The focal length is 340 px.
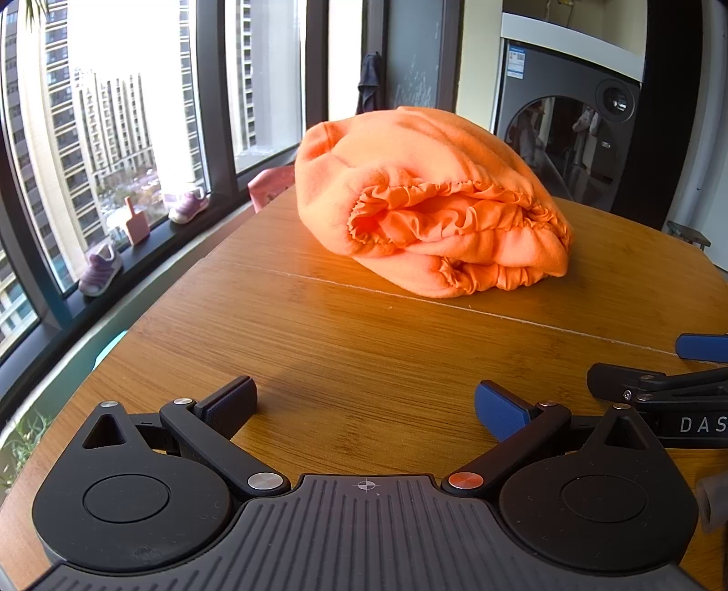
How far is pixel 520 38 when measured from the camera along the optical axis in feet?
3.088

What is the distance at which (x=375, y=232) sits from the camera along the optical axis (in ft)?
0.628

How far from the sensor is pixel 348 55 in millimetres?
1236

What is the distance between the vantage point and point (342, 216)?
0.184m

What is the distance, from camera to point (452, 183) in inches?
7.25

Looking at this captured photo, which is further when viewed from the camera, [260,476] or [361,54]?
[361,54]

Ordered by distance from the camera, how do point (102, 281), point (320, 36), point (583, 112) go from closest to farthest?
point (102, 281), point (583, 112), point (320, 36)

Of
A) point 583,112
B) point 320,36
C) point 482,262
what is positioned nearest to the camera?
point 482,262

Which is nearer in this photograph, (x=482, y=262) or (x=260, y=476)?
(x=260, y=476)

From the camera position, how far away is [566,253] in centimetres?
20.6

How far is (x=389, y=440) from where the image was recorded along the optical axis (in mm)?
134

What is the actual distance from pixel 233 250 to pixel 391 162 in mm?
140

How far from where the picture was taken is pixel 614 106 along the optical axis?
919 millimetres

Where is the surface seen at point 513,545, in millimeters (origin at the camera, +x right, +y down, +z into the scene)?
(26, 42, 42)

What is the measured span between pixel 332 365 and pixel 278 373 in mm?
27

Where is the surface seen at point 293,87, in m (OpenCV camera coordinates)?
(-0.328, -0.984, 1.351)

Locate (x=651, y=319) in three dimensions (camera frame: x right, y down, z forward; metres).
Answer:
(0.229, 0.017, 0.198)

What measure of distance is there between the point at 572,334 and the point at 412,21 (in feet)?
4.938

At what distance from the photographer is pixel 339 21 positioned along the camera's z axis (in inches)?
44.84

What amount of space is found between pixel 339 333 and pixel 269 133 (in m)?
1.655

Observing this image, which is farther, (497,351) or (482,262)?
(482,262)

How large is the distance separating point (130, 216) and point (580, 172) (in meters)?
1.611

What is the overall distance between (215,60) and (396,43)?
833 mm
